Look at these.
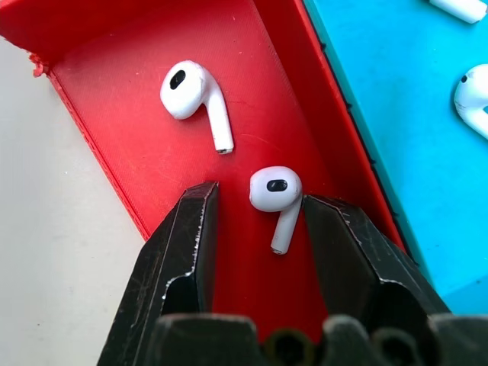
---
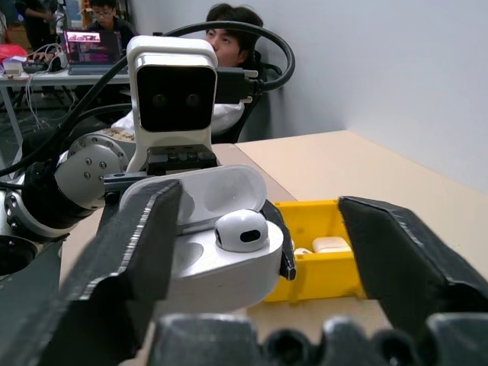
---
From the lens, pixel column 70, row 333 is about 5.3cm away.
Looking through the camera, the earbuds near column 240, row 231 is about 10.4cm away.
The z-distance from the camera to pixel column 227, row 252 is 10.6cm.
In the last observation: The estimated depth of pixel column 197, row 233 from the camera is 11.6cm.
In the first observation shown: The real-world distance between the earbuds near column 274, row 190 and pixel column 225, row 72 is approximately 4.4cm.
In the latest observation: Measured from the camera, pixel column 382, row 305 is 7.8cm away.
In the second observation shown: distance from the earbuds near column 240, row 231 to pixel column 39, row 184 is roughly 21.8cm
